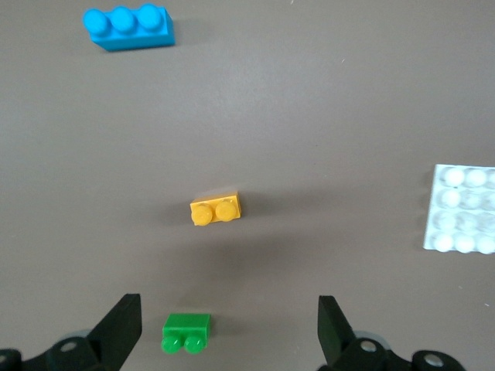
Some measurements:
Is the tool tip closer to the green two-stud brick at x=186, y=330 or the yellow block at x=220, y=208?
=> It would be the yellow block.
Is the blue three-stud brick at x=122, y=28 less than 700 mm from where the fingers end?
=> Yes.
